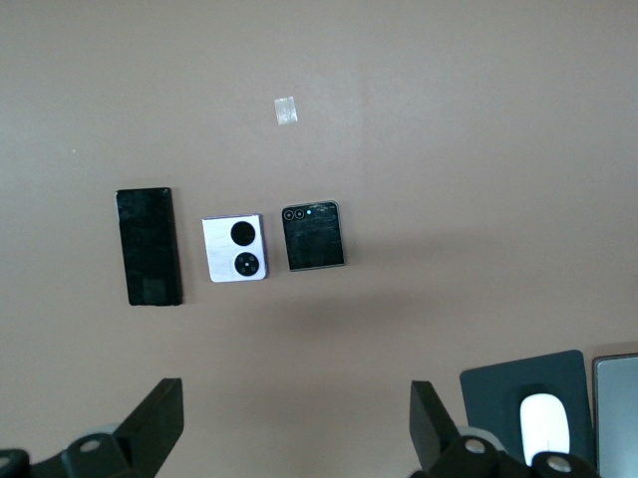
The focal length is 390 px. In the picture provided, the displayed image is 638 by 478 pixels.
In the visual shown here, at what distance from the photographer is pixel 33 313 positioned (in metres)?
0.54

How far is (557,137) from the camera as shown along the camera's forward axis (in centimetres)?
45.6

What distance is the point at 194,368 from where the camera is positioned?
0.54 meters

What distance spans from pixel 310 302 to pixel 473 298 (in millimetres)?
210

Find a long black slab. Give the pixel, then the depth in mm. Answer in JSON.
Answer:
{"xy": [151, 247], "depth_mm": 500}

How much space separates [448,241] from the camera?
0.49 m

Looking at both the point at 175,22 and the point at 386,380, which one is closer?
the point at 175,22

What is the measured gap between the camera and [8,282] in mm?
529

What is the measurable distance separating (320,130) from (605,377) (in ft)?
1.59

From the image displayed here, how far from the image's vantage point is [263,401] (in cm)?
53.9

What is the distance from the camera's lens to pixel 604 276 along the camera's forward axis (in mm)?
482

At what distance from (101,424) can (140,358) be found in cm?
12.7

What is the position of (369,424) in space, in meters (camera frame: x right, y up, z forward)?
(0.066, -0.253, 0.537)

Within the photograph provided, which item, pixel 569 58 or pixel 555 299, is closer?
pixel 569 58

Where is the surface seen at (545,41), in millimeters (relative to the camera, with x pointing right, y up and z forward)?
(256, 231, 438)

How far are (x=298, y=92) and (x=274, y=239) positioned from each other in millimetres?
184

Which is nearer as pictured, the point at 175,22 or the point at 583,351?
the point at 175,22

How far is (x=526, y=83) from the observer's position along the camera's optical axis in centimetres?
44.7
